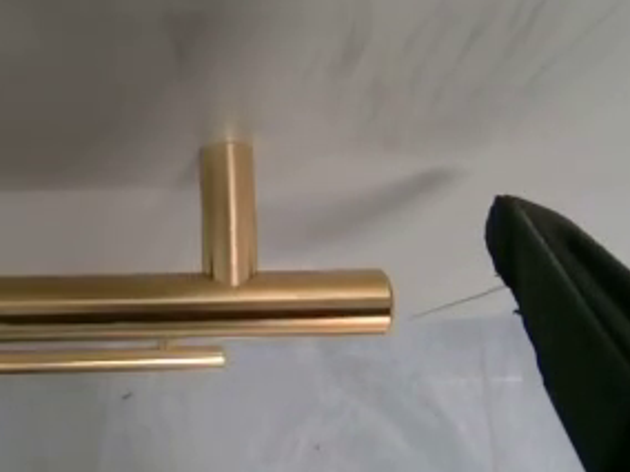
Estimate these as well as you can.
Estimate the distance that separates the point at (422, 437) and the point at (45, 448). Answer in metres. The distance is about 0.276m.
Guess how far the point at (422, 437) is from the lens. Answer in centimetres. About 56.0cm from the camera.
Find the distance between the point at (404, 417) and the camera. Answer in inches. About 22.0in from the camera.
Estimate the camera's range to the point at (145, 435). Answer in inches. 20.2in.
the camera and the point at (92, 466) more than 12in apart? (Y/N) Y
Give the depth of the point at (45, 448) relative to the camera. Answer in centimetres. 49.5cm, roughly.
